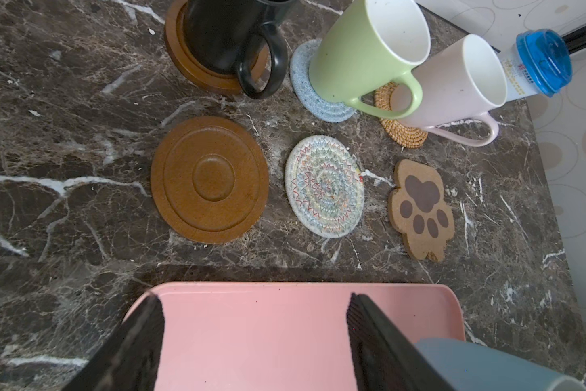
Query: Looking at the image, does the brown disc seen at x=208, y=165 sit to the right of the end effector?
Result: no
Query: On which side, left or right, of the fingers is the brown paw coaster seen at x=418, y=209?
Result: right
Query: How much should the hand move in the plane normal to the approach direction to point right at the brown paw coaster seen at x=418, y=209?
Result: The gripper should go 212 mm right and 127 mm down.
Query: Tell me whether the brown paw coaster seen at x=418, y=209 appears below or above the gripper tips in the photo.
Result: The brown paw coaster seen at x=418, y=209 appears above the gripper tips in the photo.
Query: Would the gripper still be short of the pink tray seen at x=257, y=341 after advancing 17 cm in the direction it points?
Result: no
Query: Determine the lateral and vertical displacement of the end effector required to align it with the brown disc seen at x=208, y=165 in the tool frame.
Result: To line the gripper up with the brown disc seen at x=208, y=165 in its own frame, it should move 42 mm left and 30 mm down.
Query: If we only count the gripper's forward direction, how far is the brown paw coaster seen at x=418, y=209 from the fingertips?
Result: About 223 mm, forward only.
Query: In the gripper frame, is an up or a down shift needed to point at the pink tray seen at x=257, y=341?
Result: In the gripper's frame, the vertical direction toward the pink tray seen at x=257, y=341 is down.
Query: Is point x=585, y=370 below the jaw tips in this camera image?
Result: Yes.
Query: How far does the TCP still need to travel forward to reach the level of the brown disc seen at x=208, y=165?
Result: 157 mm forward.
